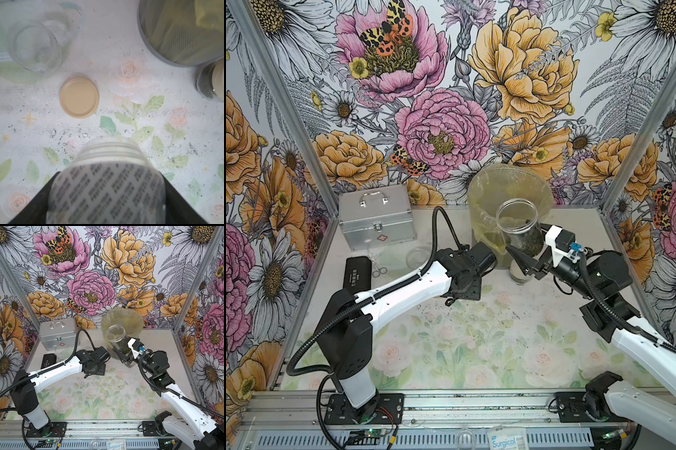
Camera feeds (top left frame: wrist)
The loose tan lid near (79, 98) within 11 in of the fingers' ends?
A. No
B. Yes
B. Yes
